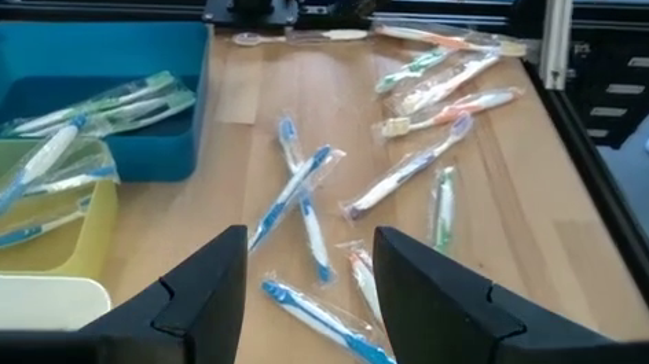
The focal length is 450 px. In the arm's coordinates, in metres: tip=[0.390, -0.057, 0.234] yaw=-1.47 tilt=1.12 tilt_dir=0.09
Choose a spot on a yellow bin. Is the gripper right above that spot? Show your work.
Yellow bin: pixel (3, 219)
Going straight down, the gripper lands: below the picture
Error right in the picture ≈ -0.234 m
Error up in the picture ≈ 0.170 m
Picture right, in the arm's axes = (cos(yaw), sin(yaw)) = (cos(-1.47), sin(-1.47)) = (0.101, -0.995)
Picture up, in the arm's axes = (-sin(yaw), cos(yaw)) = (0.995, 0.101)
Move = error right * picture right + error up * picture up = -0.234 * (0.101, -0.995) + 0.170 * (0.995, 0.101) = (0.146, 0.250) m
Target = tip + move = (0.390, -0.057) + (0.146, 0.250) = (0.536, 0.193) m
Length of the move = sqrt(0.146^2 + 0.250^2) = 0.290 m
Lined up (within 0.02 m)? 0.290 >= 0.02, so no
